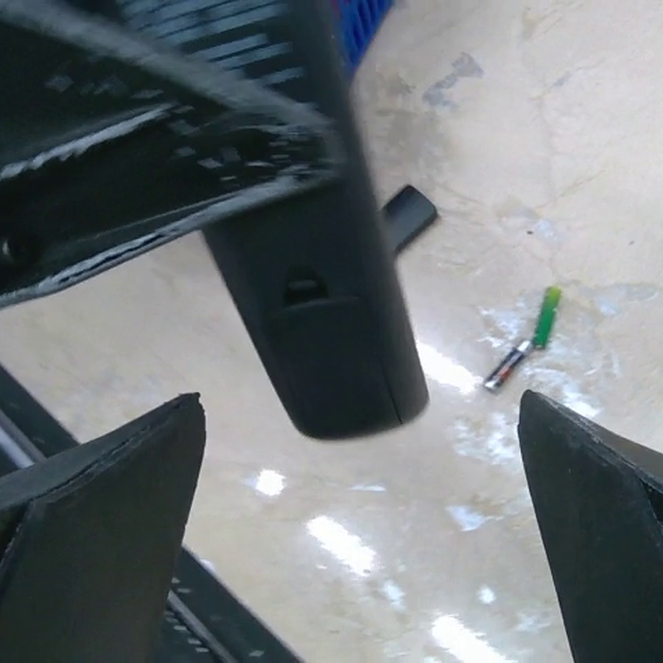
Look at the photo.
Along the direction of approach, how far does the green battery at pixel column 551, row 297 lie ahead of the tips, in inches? About 7.0 in, forward only.
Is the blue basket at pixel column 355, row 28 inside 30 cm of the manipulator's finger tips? no
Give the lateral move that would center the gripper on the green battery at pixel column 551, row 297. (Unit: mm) That's 129 mm right.
